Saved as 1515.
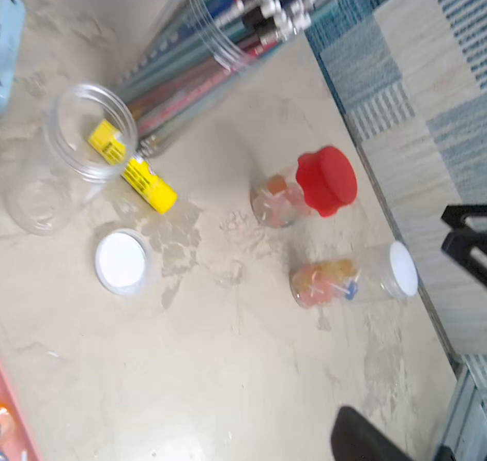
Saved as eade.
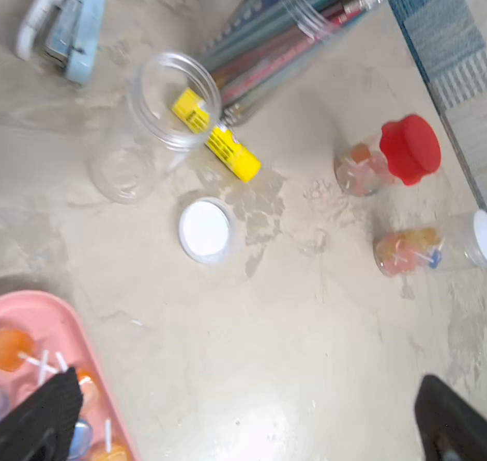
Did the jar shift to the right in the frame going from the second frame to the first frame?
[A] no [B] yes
[A]
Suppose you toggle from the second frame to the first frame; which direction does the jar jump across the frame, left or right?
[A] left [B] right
[A]
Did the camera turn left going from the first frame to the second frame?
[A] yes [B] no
[A]
